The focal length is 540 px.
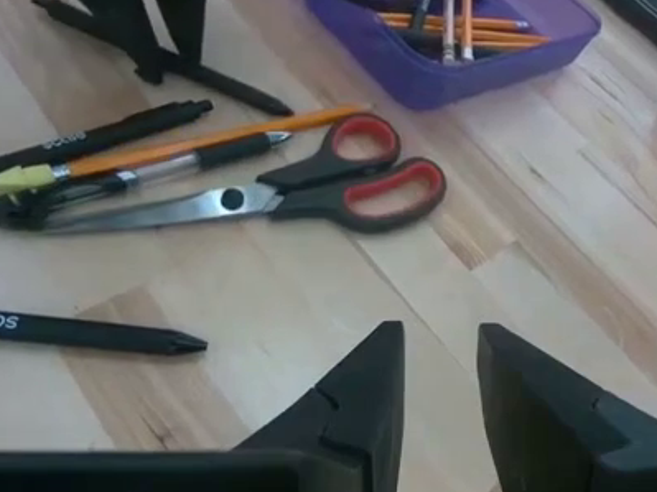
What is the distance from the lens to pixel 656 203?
14.03 inches

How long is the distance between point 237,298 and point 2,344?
0.276 ft

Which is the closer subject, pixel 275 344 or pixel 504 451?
pixel 504 451

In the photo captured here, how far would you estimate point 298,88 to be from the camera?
0.32 meters

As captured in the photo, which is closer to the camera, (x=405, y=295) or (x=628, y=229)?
(x=405, y=295)

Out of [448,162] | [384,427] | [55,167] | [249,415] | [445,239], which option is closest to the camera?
[384,427]

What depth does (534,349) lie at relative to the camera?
8.8 cm

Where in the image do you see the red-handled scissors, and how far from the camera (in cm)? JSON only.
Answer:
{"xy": [282, 194], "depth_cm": 26.8}

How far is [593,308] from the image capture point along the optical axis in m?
0.28

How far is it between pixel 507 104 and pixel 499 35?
0.07m

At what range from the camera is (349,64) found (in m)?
0.35

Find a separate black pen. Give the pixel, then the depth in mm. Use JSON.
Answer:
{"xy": [28, 324], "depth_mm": 202}

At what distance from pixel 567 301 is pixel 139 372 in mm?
216

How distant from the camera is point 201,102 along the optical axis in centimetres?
28.7

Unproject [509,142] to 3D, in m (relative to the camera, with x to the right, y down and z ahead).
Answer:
(0.123, -0.070, 0.350)

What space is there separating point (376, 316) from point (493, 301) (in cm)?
6.7

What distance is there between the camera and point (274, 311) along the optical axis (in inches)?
9.29

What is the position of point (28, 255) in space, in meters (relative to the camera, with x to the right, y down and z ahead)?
(-0.117, 0.004, 0.225)

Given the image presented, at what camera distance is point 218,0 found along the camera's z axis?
35.2 cm
